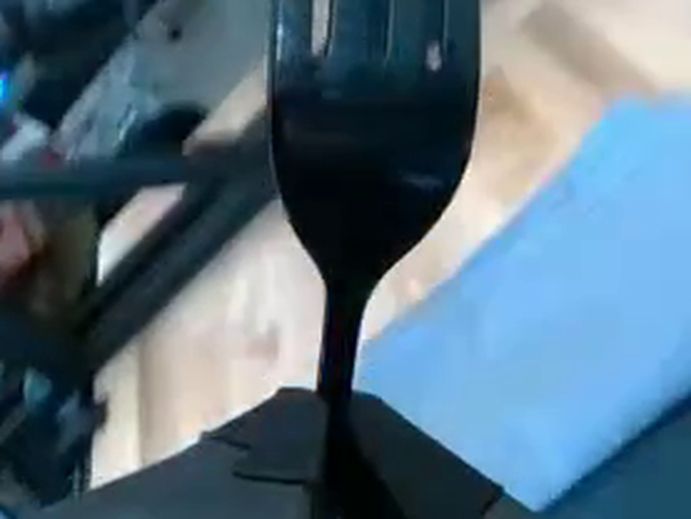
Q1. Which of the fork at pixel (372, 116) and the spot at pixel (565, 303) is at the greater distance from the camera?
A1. The spot at pixel (565, 303)

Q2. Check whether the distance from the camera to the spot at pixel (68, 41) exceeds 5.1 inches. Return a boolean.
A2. True

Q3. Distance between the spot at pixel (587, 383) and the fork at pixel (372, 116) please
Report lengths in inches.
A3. 8.8 inches

